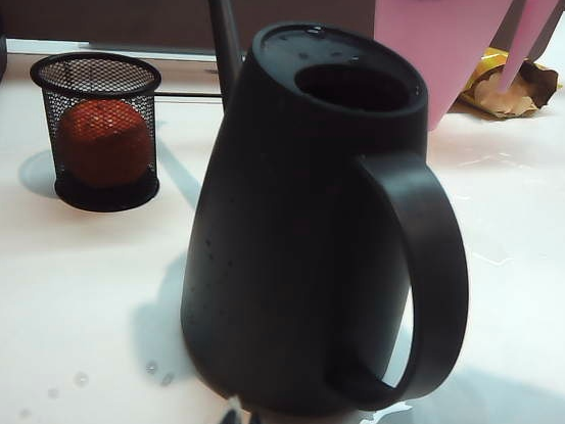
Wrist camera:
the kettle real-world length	195 mm
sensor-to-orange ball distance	338 mm
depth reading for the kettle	195 mm
